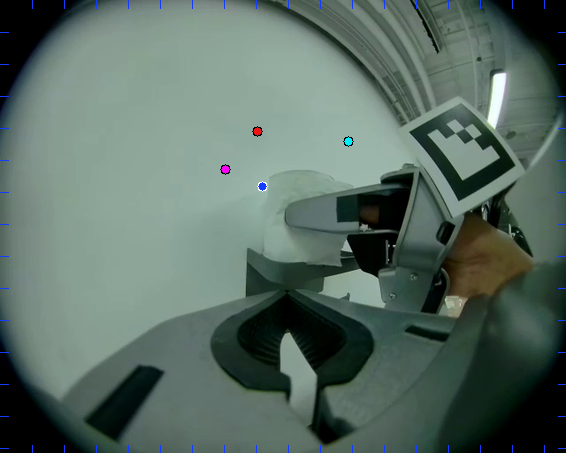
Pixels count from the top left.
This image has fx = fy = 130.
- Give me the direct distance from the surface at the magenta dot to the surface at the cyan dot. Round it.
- 15 in
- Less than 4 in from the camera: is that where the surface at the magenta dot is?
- Nope
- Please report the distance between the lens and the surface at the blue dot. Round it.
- 8 in
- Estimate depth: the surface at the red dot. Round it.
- 8 in
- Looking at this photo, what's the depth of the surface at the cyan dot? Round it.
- 14 in
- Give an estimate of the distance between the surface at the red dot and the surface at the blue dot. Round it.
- 4 in
